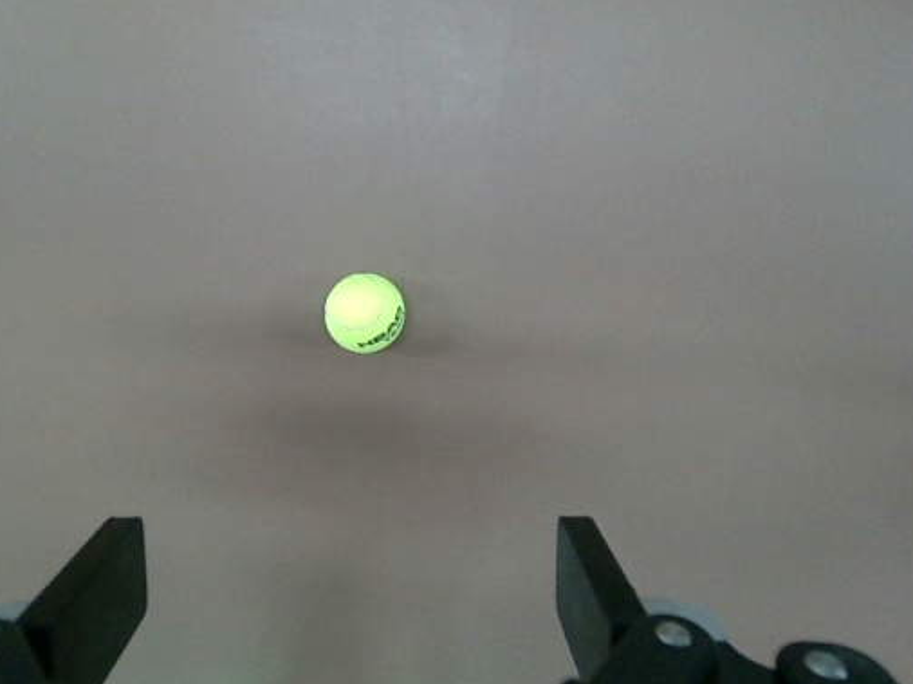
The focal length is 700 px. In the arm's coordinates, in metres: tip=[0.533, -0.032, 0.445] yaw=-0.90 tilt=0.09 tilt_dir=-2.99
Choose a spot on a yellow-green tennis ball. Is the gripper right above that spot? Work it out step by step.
Yellow-green tennis ball: pixel (365, 311)
Where the gripper would land: (408, 250)
Offset right in the image ≈ -0.034 m
Offset up in the image ≈ -0.041 m
Image right, in the arm's axes = (cos(yaw), sin(yaw)) = (cos(-0.90), sin(-0.90)) = (0.622, -0.783)
Image up, in the arm's axes = (-sin(yaw), cos(yaw)) = (0.783, 0.622)
Move = offset right × image right + offset up × image up = -0.034 × (0.622, -0.783) + (-0.041) × (0.783, 0.622) = (-0.053, 0.001) m
Target = tip + move = (0.533, -0.032) + (-0.053, 0.001) = (0.480, -0.031) m
Length of the move = √((-0.053)² + 0.001²) = 0.053 m
Lined up (within 0.02 m)? 0.053 ≥ 0.02, so no
